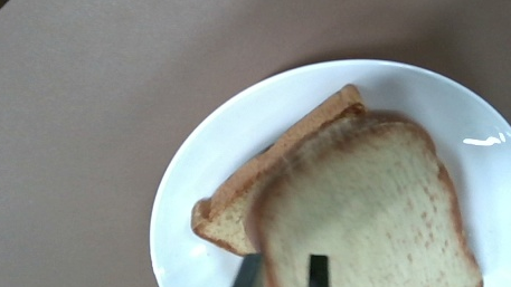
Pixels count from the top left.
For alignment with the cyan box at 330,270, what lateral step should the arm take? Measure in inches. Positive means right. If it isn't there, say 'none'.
none
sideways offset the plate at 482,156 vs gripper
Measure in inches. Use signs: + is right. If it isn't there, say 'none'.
4.1
